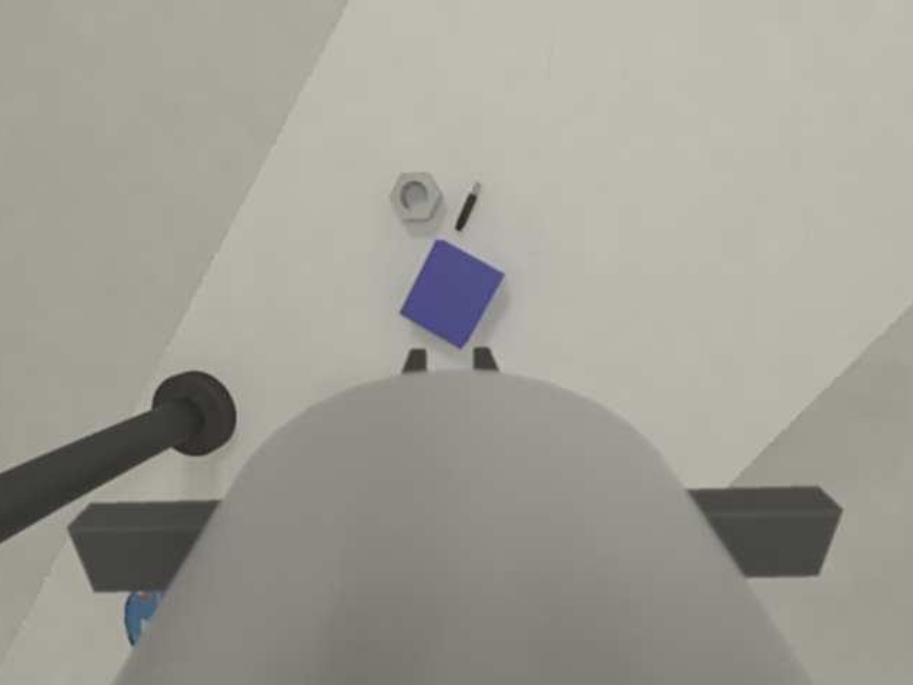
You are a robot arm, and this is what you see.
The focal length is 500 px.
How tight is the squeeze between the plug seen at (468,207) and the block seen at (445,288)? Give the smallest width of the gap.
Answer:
about 1.3 cm
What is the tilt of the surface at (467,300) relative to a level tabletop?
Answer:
about 0 deg
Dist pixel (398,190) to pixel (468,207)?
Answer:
about 6.1 cm
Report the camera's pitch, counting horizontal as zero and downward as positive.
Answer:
about 74 deg
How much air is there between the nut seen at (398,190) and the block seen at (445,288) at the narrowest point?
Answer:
about 2.0 cm
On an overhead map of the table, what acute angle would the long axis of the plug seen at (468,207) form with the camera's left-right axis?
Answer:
about 65 deg
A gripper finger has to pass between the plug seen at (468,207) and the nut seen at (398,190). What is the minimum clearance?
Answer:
about 2.0 cm
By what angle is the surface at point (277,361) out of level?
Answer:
about 0 deg
